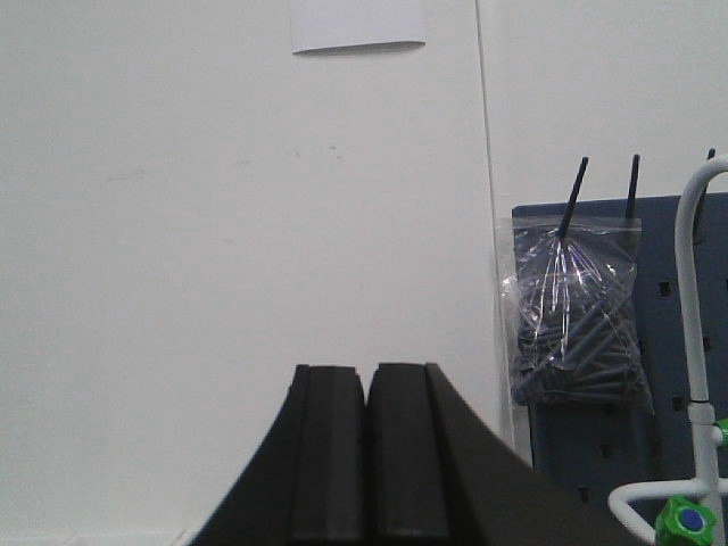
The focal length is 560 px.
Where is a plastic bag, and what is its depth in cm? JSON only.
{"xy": [567, 295], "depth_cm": 76.4}
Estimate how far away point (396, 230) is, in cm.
84.8
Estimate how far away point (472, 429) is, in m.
0.091
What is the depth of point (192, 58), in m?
0.876
